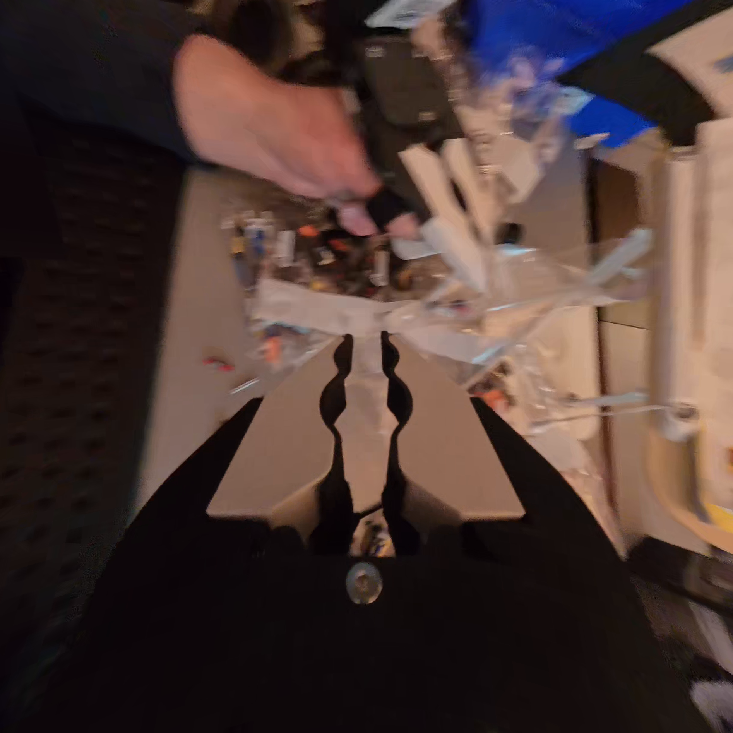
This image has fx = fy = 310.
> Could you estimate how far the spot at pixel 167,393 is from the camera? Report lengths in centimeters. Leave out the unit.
27.2
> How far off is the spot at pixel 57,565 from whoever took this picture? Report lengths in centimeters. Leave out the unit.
22.0
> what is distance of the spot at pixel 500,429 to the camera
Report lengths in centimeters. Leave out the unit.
8.4
